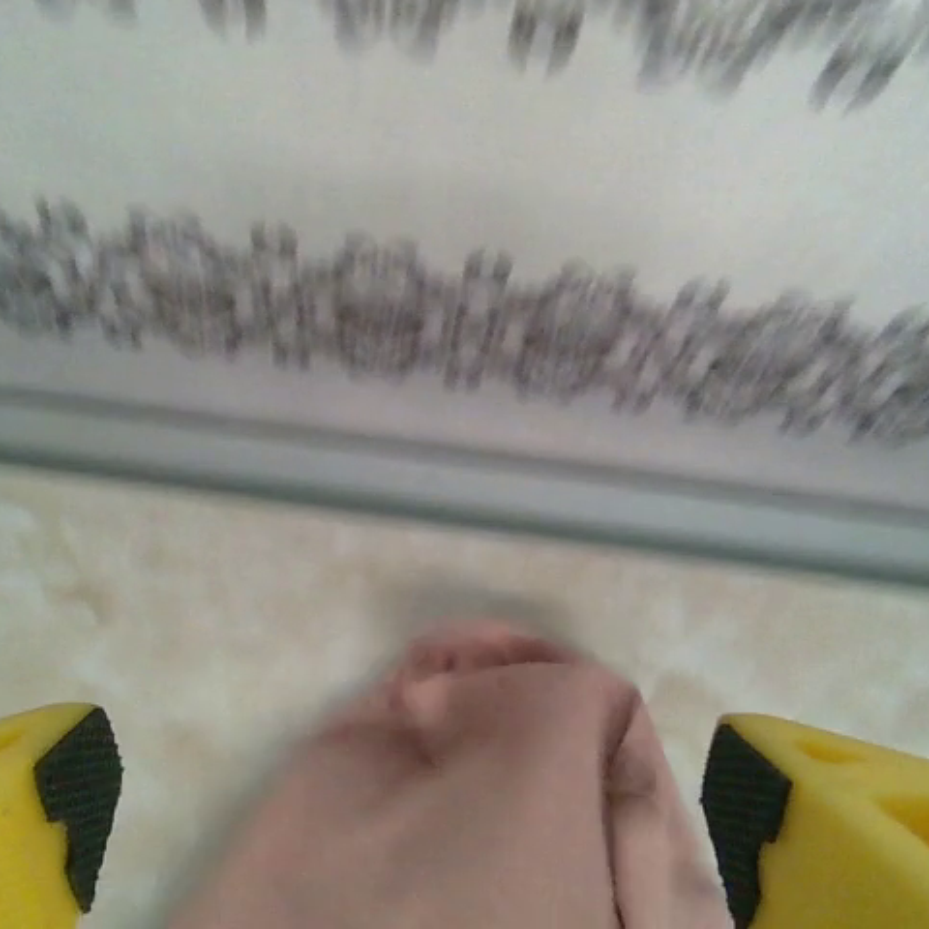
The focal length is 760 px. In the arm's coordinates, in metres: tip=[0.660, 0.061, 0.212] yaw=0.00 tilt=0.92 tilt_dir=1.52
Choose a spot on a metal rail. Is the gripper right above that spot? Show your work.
Metal rail: at (417, 494)
Spot straight below the gripper: (371, 807)
Offset right in the picture ≈ 0.015 m
Offset up in the picture ≈ 0.111 m
Picture right, in the arm's axes = (cos(yaw), sin(yaw)) = (cos(0.00), sin(0.00)) = (1.000, 0.000)
Picture up, in the arm's axes = (-sin(yaw), cos(yaw)) = (0.000, 1.000)
Move = offset right * picture right + offset up * picture up = 0.015 * (1.000, 0.000) + 0.111 * (0.000, 1.000) = (0.015, 0.111) m
New position = tip + move = (0.660, 0.061) + (0.015, 0.111) = (0.675, 0.172) m
Length of the move = sqrt(0.015^2 + 0.111^2) = 0.112 m
Lined up (within 0.02 m)? 0.112 >= 0.02, so no
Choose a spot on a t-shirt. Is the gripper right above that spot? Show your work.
T-shirt: at (513, 775)
Spot straight below the gripper: (371, 807)
Offset right in the picture ≈ 0.044 m
Offset up in the picture ≈ 0.009 m
Picture right, in the arm's axes = (cos(yaw), sin(yaw)) = (cos(0.00), sin(0.00)) = (1.000, 0.000)
Picture up, in the arm's axes = (-sin(yaw), cos(yaw)) = (0.000, 1.000)
Move = offset right * picture right + offset up * picture up = 0.044 * (1.000, 0.000) + 0.009 * (0.000, 1.000) = (0.044, 0.009) m
New position = tip + move = (0.660, 0.061) + (0.044, 0.009) = (0.704, 0.070) m
Length of the move = sqrt(0.044^2 + 0.009^2) = 0.045 m
Lined up (within 0.02 m)? 0.045 >= 0.02, so no
